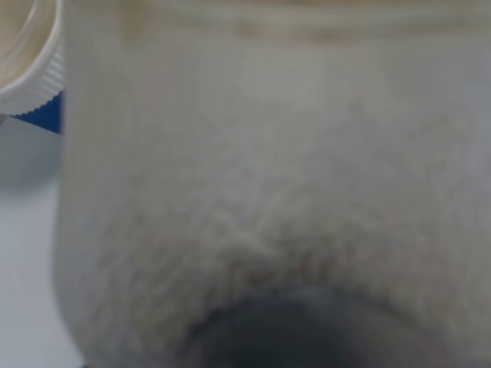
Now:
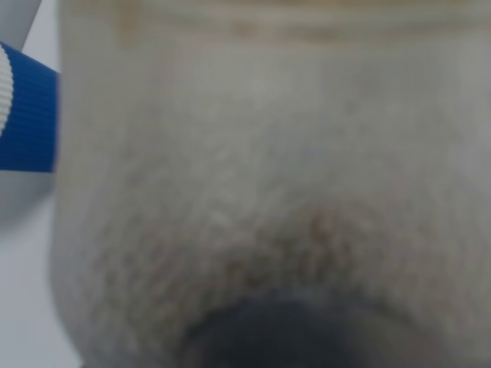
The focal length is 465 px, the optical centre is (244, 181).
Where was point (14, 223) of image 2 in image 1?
[43, 189]
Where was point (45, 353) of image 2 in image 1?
[53, 321]
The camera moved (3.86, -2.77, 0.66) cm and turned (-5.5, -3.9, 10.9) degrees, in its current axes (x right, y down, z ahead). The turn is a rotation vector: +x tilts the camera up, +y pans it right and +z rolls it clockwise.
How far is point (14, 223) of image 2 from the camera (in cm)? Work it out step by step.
Match in image 1: (43, 189)
Lens distortion: small
Corrected for the turn = (43, 189) rotated by (5.5, 3.9, -10.9) degrees = (80, 179)
Disparity in x = 80 − 14 = 66 px
Pixels from centre = 80 − 244 = -164 px
Depth = (focal length × move right − pixels from centre × move ahead) / disparity = (465 × 3.86 − (-164) × 0.66) / 66 = (1794.9 − (-108.24)) / 66 = 1903.14 / 66 = 28.8 cm
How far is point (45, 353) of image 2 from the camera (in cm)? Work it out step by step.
Match in image 1: (53, 321)
Lens distortion: small
Corrected for the turn = (53, 321) rotated by (5.5, 3.9, -10.9) degrees = (117, 300)
Disparity in x = 117 − 45 = 72 px
Pixels from centre = 117 − 244 = -127 px
Depth = (focal length × move right − pixels from centre × move ahead) / disparity = (465 × 3.86 − (-127) × 0.66) / 72 = (1794.9 − (-83.82)) / 72 = 1878.72 / 72 = 26.1 cm
